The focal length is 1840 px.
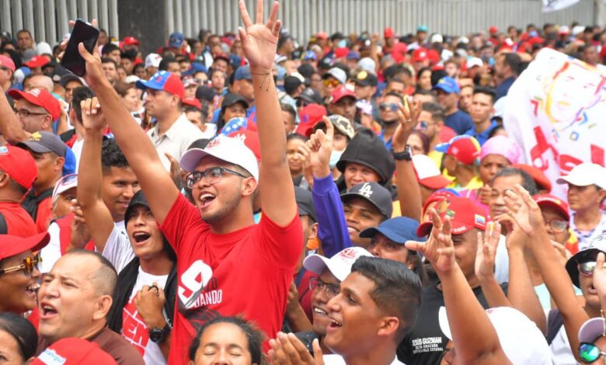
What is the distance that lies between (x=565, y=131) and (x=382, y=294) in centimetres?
793

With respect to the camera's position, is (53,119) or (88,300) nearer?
(88,300)

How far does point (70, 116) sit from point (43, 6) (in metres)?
16.1

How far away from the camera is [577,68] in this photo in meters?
15.8

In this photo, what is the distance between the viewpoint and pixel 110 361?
6.46 m

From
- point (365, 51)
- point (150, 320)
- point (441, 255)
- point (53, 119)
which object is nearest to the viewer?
point (441, 255)

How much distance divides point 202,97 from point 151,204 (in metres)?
14.6

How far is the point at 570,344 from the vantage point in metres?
8.12

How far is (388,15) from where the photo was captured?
50.5 metres

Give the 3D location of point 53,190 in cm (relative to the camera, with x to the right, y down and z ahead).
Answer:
(-164, 5, 1205)

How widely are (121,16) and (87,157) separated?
26.7m

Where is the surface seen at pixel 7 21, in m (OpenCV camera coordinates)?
(-4.81, -2.62, 29.94)

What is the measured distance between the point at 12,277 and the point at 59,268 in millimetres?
817

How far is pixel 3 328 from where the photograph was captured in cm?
702

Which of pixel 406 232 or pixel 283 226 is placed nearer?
pixel 283 226

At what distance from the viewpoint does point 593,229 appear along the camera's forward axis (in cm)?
1164

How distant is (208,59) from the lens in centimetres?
3250

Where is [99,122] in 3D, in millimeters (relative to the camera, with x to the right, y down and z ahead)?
(-962, -284, 8680)

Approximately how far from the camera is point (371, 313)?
7.32 meters

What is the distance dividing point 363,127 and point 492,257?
6205mm

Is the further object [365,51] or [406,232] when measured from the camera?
[365,51]

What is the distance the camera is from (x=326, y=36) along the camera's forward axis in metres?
42.2

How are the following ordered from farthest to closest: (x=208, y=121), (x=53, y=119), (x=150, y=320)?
(x=208, y=121) → (x=53, y=119) → (x=150, y=320)
